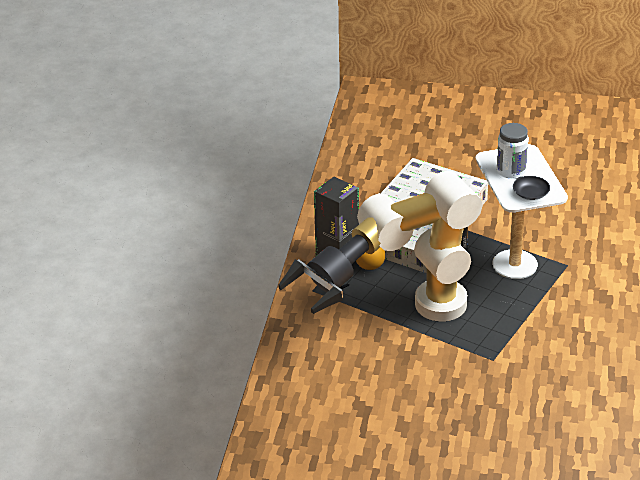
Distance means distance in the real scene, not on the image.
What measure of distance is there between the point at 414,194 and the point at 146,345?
1.00 meters

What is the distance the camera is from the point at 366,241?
335.6 cm

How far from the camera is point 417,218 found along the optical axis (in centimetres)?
334.6

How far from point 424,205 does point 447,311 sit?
10.14 inches

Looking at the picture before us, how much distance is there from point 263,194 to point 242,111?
46.2 cm

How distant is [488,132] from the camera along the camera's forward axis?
4030 millimetres

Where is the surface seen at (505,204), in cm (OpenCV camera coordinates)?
(39.0, -7.5, 338.2)

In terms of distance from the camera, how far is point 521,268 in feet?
11.79

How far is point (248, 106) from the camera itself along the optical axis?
5.25m

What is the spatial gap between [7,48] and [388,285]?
2472mm

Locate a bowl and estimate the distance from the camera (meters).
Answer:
(531, 187), 3.420 meters

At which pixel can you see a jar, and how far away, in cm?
[512,150], 340.1 cm

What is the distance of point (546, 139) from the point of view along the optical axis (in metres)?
4.00

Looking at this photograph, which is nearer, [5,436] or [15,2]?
[5,436]

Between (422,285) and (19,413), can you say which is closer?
(422,285)

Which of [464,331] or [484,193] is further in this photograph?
[484,193]

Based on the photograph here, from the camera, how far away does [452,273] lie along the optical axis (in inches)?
133.81

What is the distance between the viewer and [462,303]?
11.365 feet

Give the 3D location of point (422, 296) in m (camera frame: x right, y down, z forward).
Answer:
(0.222, 0.122, 3.482)
